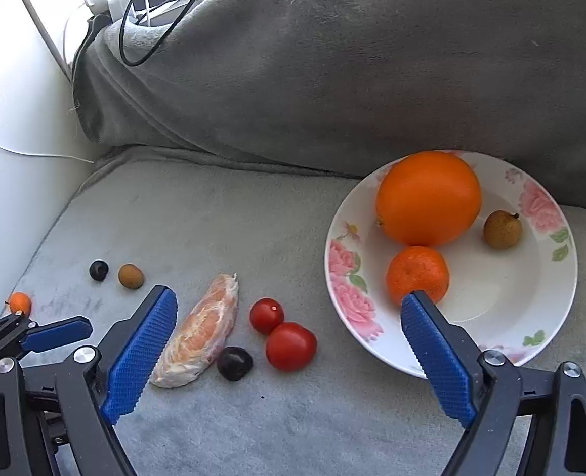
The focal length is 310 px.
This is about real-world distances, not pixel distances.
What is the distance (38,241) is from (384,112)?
1.747 ft

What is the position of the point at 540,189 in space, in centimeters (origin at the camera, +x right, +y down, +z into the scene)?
(18.6, -3.1, 17.7)

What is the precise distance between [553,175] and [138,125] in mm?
474

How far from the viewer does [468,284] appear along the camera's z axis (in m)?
0.189

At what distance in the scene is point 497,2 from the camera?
108 millimetres

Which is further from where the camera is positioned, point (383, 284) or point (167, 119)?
point (167, 119)

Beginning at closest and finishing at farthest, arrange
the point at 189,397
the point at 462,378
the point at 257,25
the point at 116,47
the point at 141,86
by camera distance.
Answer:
the point at 462,378 → the point at 257,25 → the point at 189,397 → the point at 116,47 → the point at 141,86

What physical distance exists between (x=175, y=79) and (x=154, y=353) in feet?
0.802

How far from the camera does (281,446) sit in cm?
16.6

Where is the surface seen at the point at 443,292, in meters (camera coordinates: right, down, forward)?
(0.091, 0.035, 0.172)

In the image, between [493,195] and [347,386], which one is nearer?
[347,386]

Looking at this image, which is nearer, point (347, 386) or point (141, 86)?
point (347, 386)

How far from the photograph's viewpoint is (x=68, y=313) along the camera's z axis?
0.920 ft

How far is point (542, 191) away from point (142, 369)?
0.854 feet

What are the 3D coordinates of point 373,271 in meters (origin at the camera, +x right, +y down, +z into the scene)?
(0.055, 0.024, 0.209)

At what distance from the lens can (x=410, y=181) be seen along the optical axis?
184mm

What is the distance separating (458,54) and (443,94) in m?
0.034

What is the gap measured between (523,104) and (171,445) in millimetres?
342

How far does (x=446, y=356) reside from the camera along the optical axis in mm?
77

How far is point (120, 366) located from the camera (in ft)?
0.227

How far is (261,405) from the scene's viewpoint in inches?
7.37

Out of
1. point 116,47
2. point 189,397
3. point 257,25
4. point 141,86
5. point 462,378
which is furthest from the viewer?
point 141,86

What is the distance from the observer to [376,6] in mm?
141
